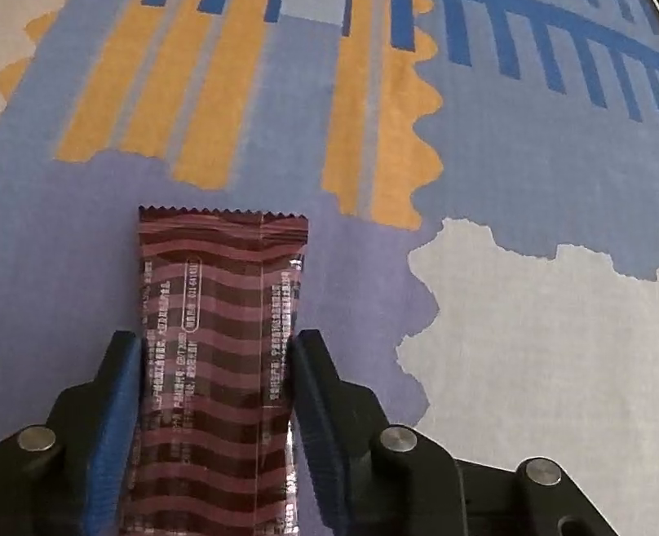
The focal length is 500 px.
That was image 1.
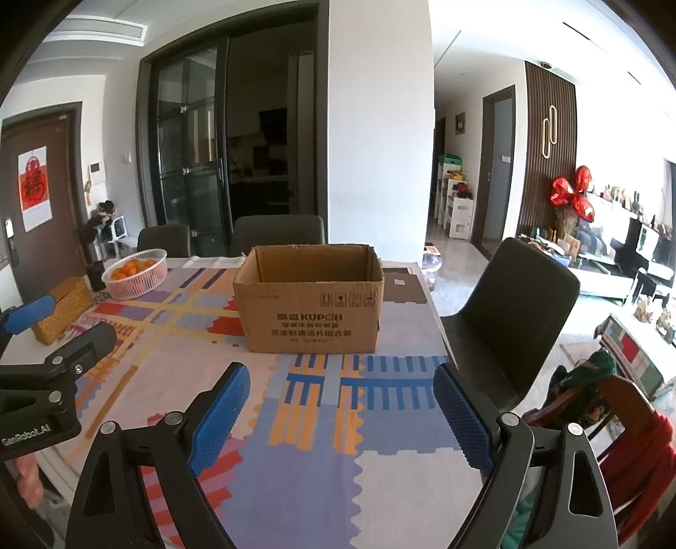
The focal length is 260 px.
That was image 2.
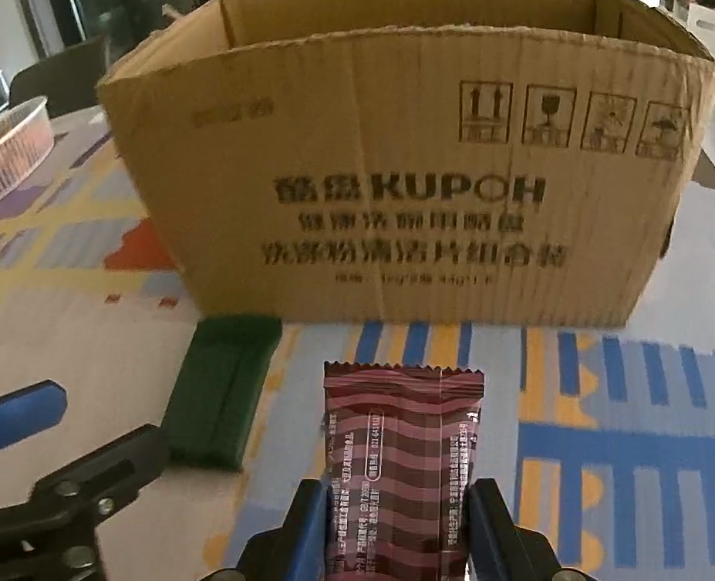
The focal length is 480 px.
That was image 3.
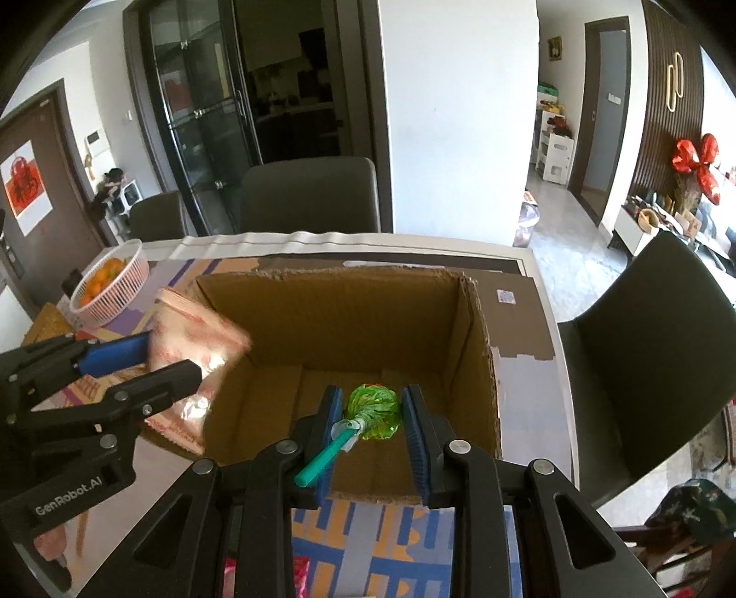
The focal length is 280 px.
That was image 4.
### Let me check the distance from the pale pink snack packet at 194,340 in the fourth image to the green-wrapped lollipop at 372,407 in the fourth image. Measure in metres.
0.106

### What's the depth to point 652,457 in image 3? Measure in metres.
0.171

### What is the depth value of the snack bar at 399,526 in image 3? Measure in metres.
0.107

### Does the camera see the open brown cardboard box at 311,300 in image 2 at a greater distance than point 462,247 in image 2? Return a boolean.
false

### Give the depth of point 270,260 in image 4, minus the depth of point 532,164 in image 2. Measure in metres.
-1.237

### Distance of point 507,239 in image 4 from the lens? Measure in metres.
1.238

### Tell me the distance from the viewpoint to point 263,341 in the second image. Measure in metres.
0.436

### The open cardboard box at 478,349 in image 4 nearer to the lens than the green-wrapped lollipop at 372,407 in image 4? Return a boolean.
false

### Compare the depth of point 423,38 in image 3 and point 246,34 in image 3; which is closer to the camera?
point 423,38 in image 3

